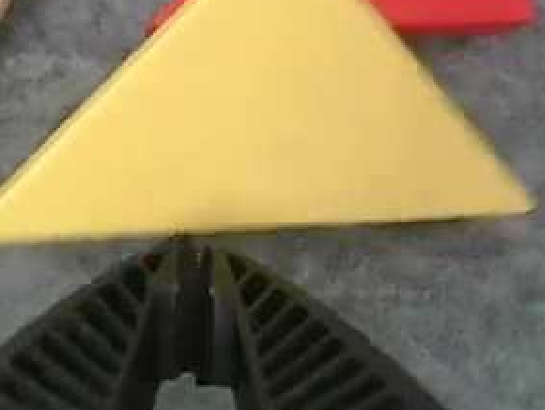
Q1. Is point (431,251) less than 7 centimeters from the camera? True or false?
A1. false

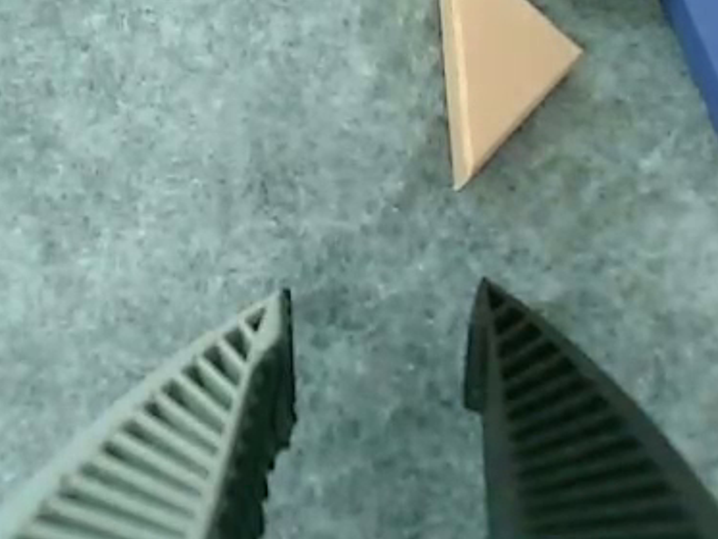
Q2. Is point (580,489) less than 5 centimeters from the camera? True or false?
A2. false

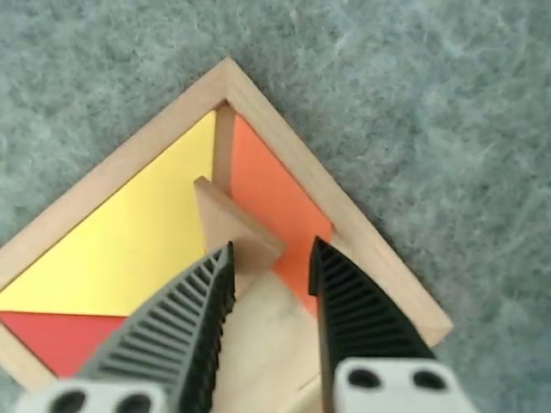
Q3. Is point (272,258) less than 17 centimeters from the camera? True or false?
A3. true

